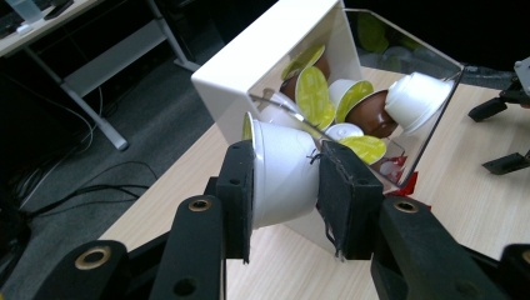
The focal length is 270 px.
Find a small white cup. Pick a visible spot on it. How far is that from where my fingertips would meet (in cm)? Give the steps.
Where the fingertips would meet: at (288, 168), depth ≈ 11.4 cm
Small white cup: at (418, 93), depth ≈ 21.0 cm
Forward = object depth - fingertip depth = 21.0 - 11.4 = 9.6 cm
Right of the fingertips ≈ 10.9 cm
Down from the fingertips ≈ -5.2 cm
Total distance = sqrt(forward^2 + right^2 + down^2) = sqrt(9.6^2 + 10.9^2 + (-5.2)^2) = 15.4 cm
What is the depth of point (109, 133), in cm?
177.8
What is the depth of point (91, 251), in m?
0.057
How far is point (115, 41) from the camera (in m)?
1.948
